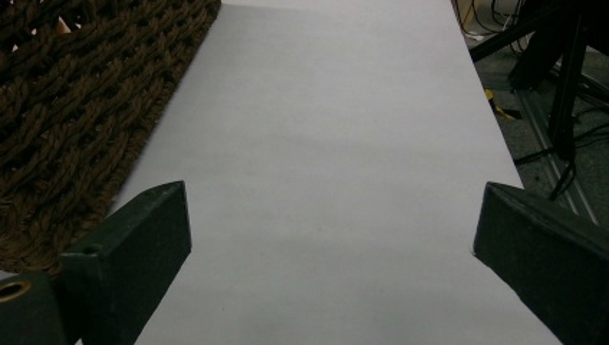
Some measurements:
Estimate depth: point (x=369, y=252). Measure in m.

0.136 m or so.

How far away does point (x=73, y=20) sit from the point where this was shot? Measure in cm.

I'd estimate 12.4 cm.

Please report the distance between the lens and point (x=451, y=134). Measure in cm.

The camera is 18.2 cm from point (x=451, y=134).

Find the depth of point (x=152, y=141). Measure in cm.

Point (x=152, y=141) sits about 17.5 cm away.

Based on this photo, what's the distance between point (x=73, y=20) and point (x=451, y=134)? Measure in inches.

It comes to 7.5 in.

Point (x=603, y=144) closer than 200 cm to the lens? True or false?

true

